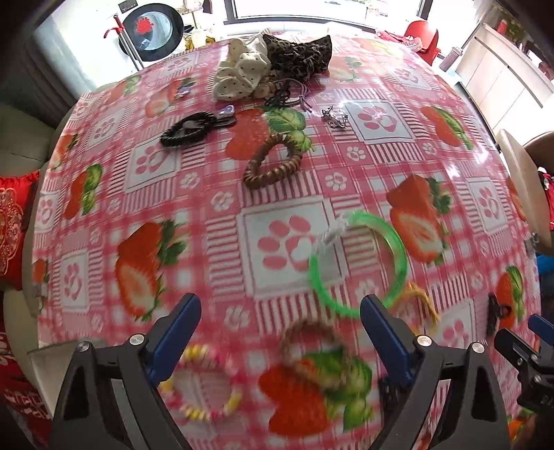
sensor-to-surface at (246, 111) distance: 8.2 inches
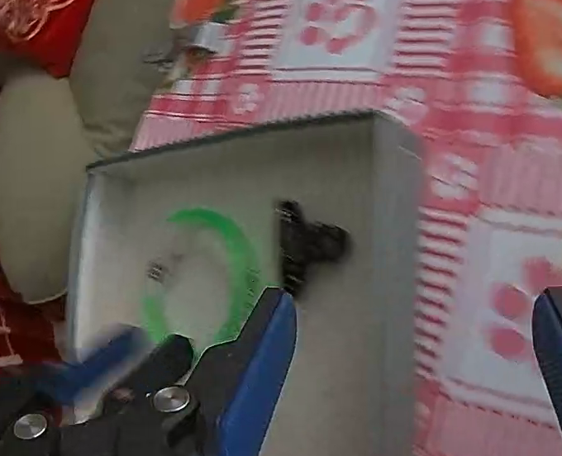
sensor-to-surface at (397, 436) distance: 6.9 inches
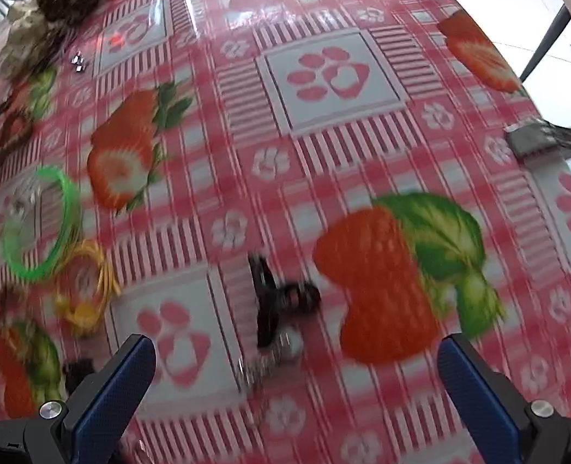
sensor-to-surface at (78, 9) distance: 9.4 inches
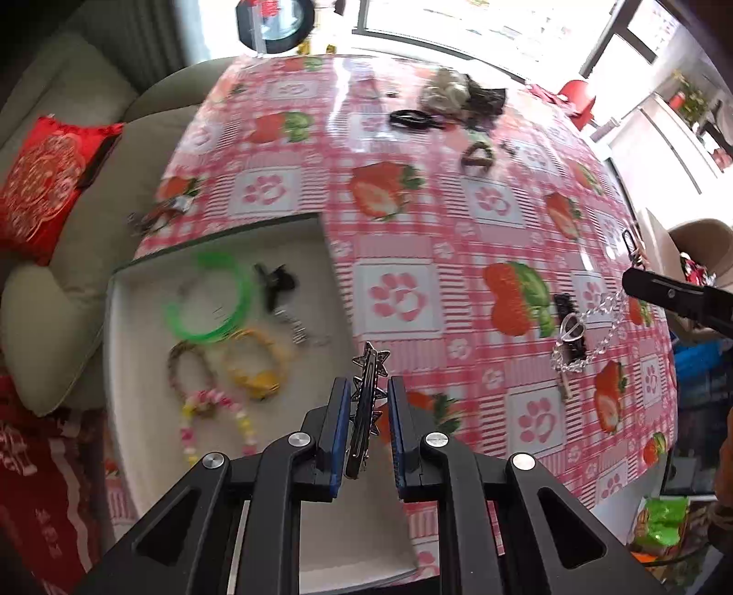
sensor-to-surface at (267, 81) distance: 13.7 inches
